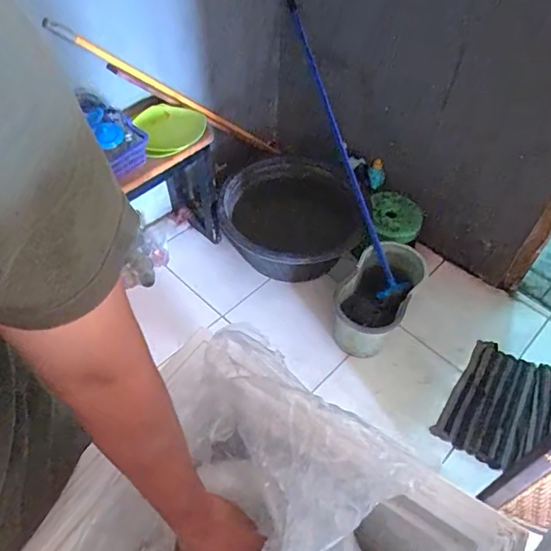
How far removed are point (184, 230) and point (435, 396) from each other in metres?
1.077

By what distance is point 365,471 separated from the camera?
48.5 cm

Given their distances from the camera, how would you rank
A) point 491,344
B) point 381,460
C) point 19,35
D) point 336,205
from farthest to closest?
1. point 336,205
2. point 491,344
3. point 381,460
4. point 19,35

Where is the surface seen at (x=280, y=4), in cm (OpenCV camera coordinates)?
(1.4, -84.0, 149.5)

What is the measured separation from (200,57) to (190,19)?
201 millimetres

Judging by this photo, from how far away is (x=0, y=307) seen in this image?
0.899ft

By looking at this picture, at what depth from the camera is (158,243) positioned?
1762mm

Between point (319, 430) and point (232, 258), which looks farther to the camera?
point (232, 258)

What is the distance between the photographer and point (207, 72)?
1.801 meters

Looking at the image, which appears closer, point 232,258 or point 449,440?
point 449,440

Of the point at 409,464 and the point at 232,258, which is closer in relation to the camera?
the point at 409,464

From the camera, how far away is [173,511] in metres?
0.488

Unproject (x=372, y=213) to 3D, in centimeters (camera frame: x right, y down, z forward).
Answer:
(35.1, -22.4, 174.0)

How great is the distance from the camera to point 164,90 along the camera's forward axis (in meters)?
1.467

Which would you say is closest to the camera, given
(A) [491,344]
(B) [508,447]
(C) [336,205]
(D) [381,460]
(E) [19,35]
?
(E) [19,35]

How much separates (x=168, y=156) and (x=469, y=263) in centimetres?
111.6

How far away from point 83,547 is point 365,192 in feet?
4.968

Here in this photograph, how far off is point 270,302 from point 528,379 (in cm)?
85.4

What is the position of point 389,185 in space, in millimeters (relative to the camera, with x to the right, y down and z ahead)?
(457, -363, 1938)

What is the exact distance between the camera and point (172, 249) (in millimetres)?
1771

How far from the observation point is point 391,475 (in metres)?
0.489

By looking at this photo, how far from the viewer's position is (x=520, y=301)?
164.2cm

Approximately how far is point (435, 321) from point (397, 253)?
271 mm
